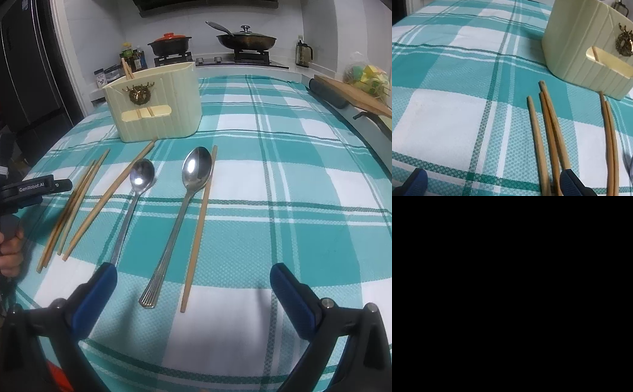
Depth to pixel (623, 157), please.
6 inches

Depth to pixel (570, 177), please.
4 inches

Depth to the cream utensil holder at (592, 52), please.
7 inches

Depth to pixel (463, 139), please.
5 inches

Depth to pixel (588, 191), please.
3 inches

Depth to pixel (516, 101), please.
7 inches

